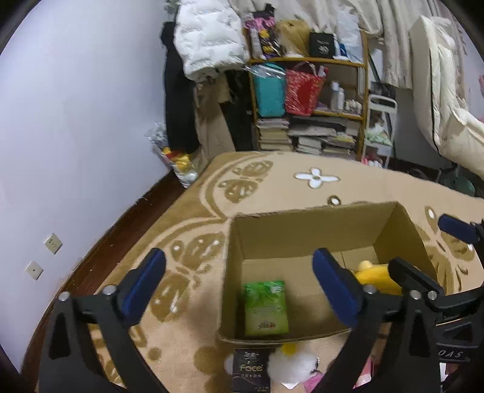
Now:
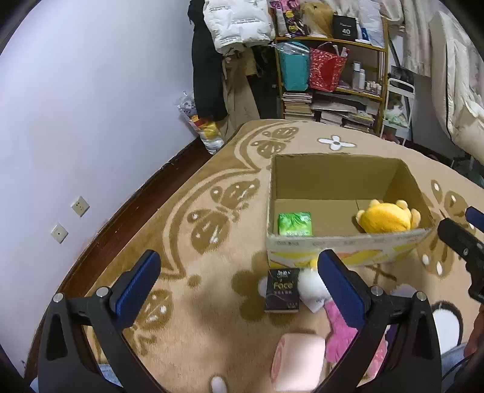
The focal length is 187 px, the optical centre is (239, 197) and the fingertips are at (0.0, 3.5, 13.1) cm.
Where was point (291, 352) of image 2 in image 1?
out of view
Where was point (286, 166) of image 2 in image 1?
[251, 228]
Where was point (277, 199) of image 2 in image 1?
[244, 260]
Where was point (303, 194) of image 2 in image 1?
[275, 254]
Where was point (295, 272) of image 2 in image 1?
[265, 354]
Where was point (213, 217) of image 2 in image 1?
[173, 280]
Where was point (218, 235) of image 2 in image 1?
[178, 304]
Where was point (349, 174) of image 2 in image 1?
[332, 229]
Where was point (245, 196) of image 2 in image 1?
[208, 254]
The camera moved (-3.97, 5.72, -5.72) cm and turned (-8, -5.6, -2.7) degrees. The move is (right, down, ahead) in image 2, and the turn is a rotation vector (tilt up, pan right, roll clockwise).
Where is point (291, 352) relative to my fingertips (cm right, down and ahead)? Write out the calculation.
Match in image 1: out of view, so can't triangulate
Depth ~ 14.9 cm
Right of the camera ~ 5.8 cm
Down from the camera ~ 17.3 cm
From the fingertips = (right, down, depth) - fingertips = (5.8, 17.3, 14.9) - (0.0, 3.5, 13.1) = (5.8, 13.8, 1.8) cm
Would closing now pinch that exact spot? no
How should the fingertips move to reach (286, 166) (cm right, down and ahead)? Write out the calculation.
Match in image 1: (251, 228)
Lens distortion: small
Corrected for the turn = (251, 228) rotated by (8, 5.6, 2.7) degrees = (268, 203)
Disparity in y = 203 - 166 = 37 px
Pixels from centre = 203 - 197 = 6 px
Depth = (focal length * move down - pixels from centre * move ahead) / disparity = (187 * 5.72 - 6 * (-5.72)) / 37 = (1069.64 - (-34.32)) / 37 = 1103.96 / 37 = 29.8 cm
Right of the camera ~ 7.7 cm
Down from the camera ~ -5.1 cm
From the fingertips = (right, down, depth) - fingertips = (7.7, -5.1, 29.8) - (0.0, 3.5, 13.1) = (7.7, -8.6, 16.7) cm
Would closing now pinch that exact spot? no
